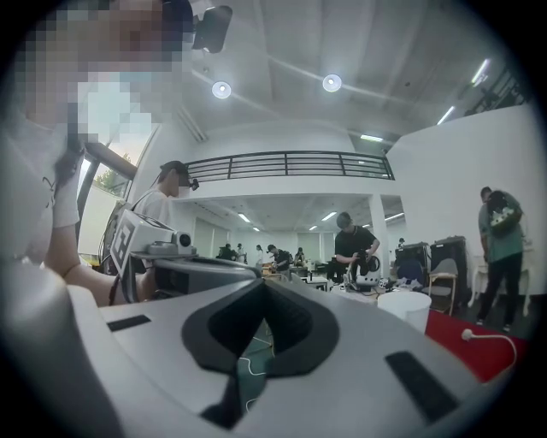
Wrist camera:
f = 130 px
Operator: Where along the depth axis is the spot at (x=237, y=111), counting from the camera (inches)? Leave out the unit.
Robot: 130.0
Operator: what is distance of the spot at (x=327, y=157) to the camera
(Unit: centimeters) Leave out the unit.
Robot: 311.6
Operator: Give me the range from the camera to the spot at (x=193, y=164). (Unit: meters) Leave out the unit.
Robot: 3.493
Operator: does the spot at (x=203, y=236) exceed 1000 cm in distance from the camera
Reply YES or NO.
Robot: NO.
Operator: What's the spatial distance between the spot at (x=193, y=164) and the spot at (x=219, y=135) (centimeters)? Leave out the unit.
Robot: 129.3
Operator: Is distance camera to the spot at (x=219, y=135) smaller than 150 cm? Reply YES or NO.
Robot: NO.
